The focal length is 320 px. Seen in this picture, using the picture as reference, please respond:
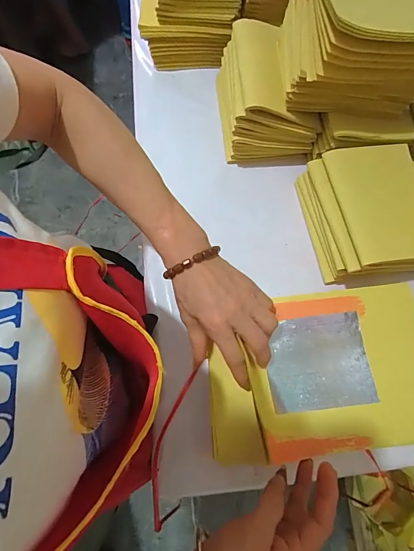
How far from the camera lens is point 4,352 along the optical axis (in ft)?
0.500

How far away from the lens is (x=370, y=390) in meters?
0.327

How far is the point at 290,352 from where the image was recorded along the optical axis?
1.129 feet

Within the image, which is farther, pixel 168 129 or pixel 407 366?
pixel 168 129

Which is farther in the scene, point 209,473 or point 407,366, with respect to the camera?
point 209,473

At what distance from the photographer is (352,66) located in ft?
1.040

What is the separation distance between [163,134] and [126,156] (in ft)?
0.937

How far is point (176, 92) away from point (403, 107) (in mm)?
353

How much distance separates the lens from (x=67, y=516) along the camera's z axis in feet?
0.844

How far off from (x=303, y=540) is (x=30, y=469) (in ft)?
0.699

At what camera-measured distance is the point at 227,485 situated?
37.2 centimetres

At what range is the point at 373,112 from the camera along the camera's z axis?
1.324 ft

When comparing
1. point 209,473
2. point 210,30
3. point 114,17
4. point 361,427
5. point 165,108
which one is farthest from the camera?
point 114,17

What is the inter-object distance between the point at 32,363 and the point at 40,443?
36mm

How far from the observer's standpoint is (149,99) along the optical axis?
55.9 cm

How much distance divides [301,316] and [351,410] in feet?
0.337

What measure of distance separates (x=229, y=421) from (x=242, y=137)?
0.348 meters

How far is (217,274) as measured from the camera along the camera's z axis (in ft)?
1.015

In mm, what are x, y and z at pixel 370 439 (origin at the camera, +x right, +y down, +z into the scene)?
(159, 158, 316)

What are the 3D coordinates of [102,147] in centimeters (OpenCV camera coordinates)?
(-9.7, -12.0, 30.1)

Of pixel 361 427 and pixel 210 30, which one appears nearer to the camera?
pixel 361 427

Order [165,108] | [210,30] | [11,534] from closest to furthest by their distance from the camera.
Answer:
1. [11,534]
2. [210,30]
3. [165,108]

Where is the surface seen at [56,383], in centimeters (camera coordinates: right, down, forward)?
(-7.4, 5.3, 16.6)
